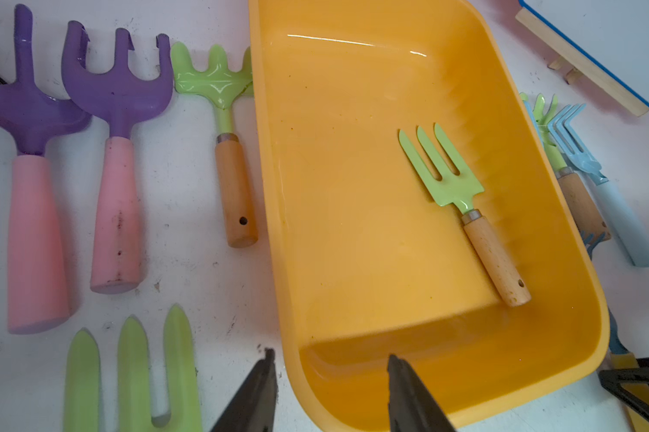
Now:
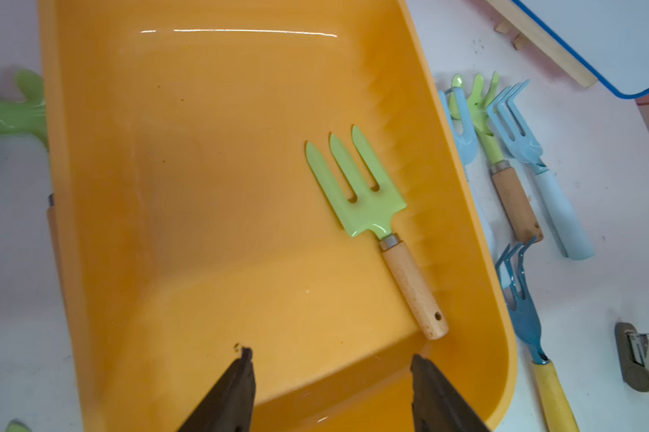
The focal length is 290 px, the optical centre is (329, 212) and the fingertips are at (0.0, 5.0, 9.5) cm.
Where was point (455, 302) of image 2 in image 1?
[536, 273]
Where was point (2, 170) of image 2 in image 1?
[180, 118]
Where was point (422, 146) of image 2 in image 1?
[502, 137]
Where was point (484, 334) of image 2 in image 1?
[570, 301]
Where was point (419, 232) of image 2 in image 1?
[497, 213]
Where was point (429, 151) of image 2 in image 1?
[509, 140]
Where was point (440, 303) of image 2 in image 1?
[521, 273]
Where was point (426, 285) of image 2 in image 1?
[507, 255]
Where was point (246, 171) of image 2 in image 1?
[352, 145]
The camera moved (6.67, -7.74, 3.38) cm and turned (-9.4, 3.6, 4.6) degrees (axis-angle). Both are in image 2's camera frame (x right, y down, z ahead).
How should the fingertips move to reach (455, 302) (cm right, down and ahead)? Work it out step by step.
Match in image 1: (536, 273)
Lens distortion: small
Corrected for the turn = (536, 273) rotated by (9.4, -3.6, -4.6) degrees = (509, 208)
Parallax in y = 208 - 302 = -94 px
Pixels from centre = 208 - 212 = -4 px
Depth = (focal length * move down - pixels from centre * move ahead) / parallax = (290 * (-7.74) - (-4) * 3.38) / (-94) = (-2244.6 - (-13.52)) / (-94) = -2231.08 / (-94) = 23.7 cm
Right of the camera: about 10.3 cm
Down from the camera: about 6.9 cm
From the fingertips = (right, down, depth) - fingertips = (10.3, 6.9, 23.7) - (0.0, 5.0, 9.5) = (10.3, 1.9, 14.2) cm
Is that point where the fingertips would close? no
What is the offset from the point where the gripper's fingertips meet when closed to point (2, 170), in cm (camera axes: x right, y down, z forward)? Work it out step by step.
Match in image 1: (180, 118)
Lens distortion: small
Corrected for the turn = (180, 118) rotated by (9.4, -3.6, -4.6) degrees = (135, 72)
Parallax in x = 135 - 2 = 133 px
Pixels from centre = 135 - 329 = -194 px
Depth = (focal length * move right - pixels from centre * move ahead) / parallax = (290 * 6.67 - (-194) * 3.38) / 133 = (1934.3 - (-655.72)) / 133 = 2590.02 / 133 = 19.5 cm
Right of the camera: about -22.1 cm
Down from the camera: about -2.7 cm
From the fingertips = (right, down, depth) - fingertips = (-22.1, -2.7, 19.5) - (0.0, 5.0, 9.5) = (-22.1, -7.7, 10.0) cm
Is that point where the fingertips would close? no
